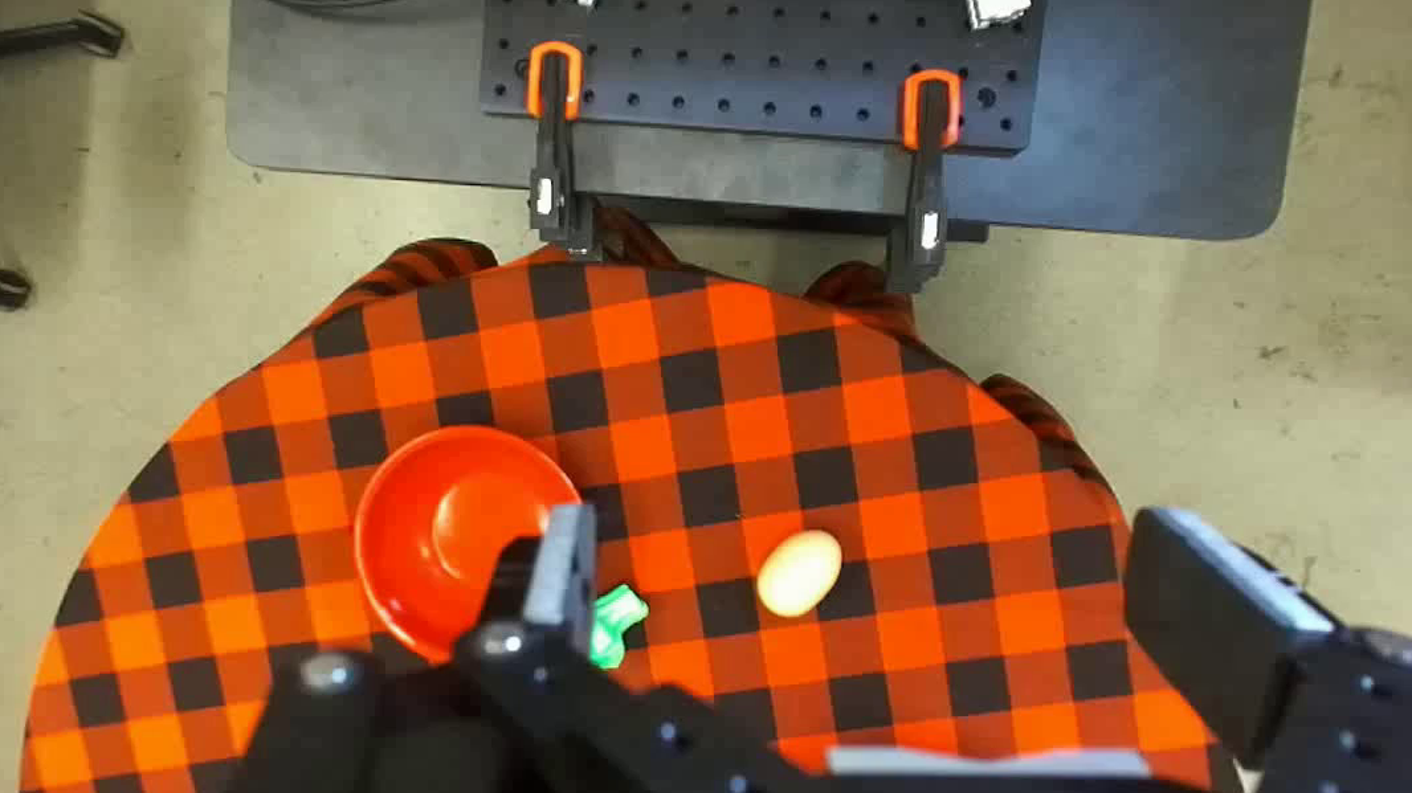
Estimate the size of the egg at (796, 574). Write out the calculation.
Actual size ≈ 6.7 cm
Edge pixels: (764, 606), (834, 537)
Size in the image = √((834 - 764)² + (606 - 537)²) = 98 px
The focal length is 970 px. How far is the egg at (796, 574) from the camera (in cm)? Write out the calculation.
Depth = focal length × actual size / size in the image = 970 × 6.7 / 98 = 66.3 cm
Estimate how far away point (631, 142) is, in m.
0.565
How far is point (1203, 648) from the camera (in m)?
0.137
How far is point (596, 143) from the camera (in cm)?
56.8
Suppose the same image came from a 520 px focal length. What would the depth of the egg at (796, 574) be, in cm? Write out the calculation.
Depth = focal length × actual size / size in the image = 520 × 6.7 / 98 = 35.6 cm
